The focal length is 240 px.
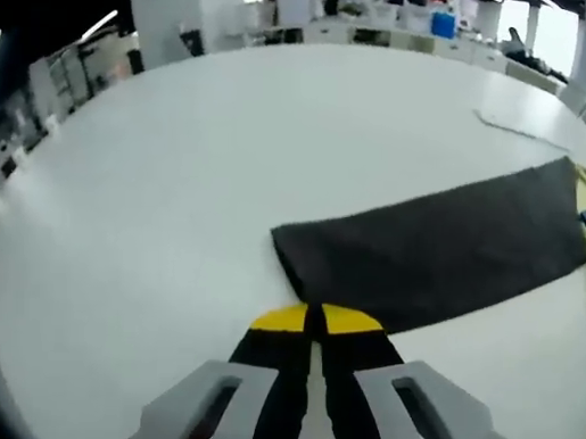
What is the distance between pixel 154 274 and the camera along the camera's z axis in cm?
15.1

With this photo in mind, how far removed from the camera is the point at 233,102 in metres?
0.337

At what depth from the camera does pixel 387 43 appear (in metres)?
2.886

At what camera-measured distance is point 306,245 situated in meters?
0.155

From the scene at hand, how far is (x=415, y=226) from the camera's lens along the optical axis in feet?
0.506

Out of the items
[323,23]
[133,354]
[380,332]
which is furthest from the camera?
[323,23]

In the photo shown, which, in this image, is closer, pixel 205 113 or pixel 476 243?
pixel 476 243

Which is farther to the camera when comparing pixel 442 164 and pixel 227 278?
pixel 442 164

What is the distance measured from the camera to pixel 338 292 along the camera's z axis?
13.2 cm

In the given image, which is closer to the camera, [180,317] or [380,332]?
[380,332]

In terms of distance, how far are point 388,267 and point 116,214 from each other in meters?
0.244

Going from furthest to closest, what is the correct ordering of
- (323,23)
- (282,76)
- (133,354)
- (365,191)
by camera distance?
(323,23), (282,76), (365,191), (133,354)

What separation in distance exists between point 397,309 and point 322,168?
132 mm

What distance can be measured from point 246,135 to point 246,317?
0.200 m

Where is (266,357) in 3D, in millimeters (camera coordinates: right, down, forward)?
(-10, 49, 77)

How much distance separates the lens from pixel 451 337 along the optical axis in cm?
10.3

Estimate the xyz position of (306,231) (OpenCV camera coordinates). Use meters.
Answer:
(0.009, 0.008, 0.161)

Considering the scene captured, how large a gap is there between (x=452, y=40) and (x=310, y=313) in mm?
2241

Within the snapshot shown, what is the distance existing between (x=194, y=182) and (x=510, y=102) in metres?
0.625

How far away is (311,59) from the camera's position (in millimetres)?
503

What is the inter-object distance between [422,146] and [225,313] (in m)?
0.234

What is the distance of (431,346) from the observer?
0.336 ft

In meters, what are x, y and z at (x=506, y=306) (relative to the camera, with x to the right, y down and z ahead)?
(0.134, 0.058, 0.104)
